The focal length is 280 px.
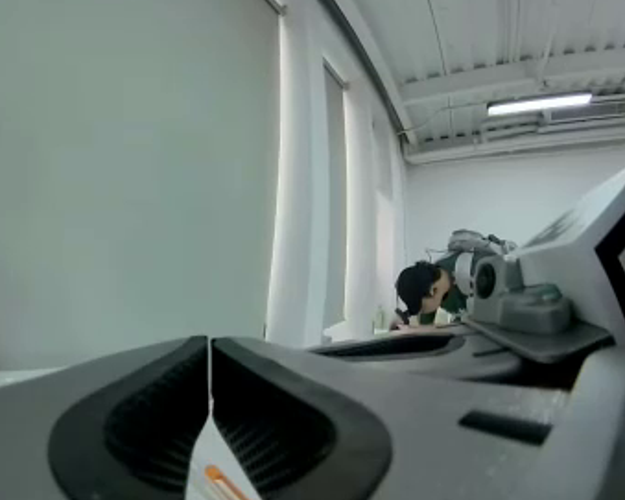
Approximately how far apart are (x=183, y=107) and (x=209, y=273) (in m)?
0.59

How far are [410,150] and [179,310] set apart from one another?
12.118ft

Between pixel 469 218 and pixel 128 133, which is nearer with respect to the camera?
pixel 128 133

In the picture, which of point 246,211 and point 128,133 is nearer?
point 128,133

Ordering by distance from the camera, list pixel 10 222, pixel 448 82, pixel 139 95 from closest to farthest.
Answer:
pixel 10 222 → pixel 139 95 → pixel 448 82

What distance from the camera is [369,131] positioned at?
2.29 m

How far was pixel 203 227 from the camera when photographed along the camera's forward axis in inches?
35.30

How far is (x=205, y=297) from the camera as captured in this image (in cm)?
92.4

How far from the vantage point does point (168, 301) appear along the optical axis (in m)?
0.78

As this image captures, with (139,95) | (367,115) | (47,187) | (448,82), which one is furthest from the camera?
(448,82)

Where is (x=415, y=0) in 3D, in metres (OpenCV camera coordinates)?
(0.930, -1.774, 1.680)

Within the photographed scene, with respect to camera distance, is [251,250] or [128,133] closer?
[128,133]

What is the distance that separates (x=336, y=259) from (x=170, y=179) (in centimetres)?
141.4

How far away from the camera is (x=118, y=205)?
1.974ft

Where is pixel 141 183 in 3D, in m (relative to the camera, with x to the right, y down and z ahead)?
(-0.472, -0.182, 0.659)

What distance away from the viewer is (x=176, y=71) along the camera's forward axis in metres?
0.73

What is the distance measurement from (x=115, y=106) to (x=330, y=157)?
5.033 feet

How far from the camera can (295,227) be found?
1.30 m

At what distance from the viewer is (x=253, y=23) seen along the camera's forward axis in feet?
3.66

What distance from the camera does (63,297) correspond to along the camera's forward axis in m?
0.48

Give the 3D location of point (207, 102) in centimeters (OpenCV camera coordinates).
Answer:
(-35.8, -54.2, 87.3)

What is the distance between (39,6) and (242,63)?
0.86 metres

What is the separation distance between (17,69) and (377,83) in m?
2.99
